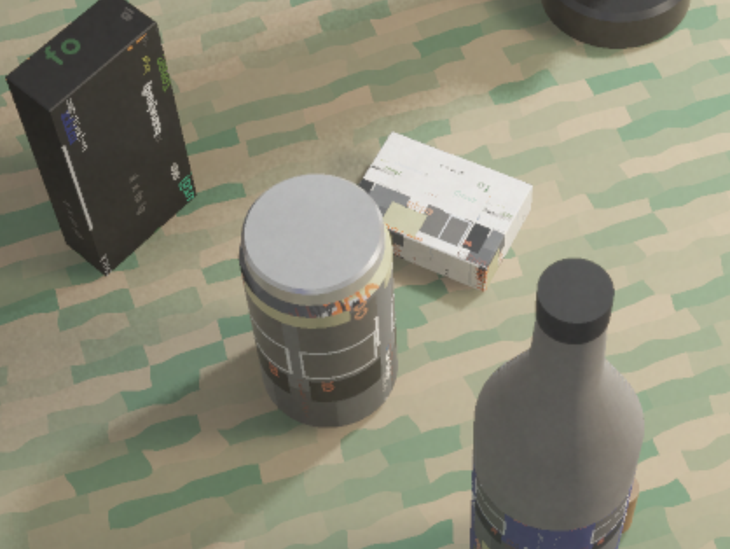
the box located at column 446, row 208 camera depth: 1.00 m
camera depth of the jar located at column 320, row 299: 0.83 m
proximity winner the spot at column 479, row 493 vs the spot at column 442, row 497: the spot at column 479, row 493
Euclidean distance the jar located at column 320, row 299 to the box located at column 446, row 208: 0.19 m
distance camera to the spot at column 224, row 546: 0.92 m
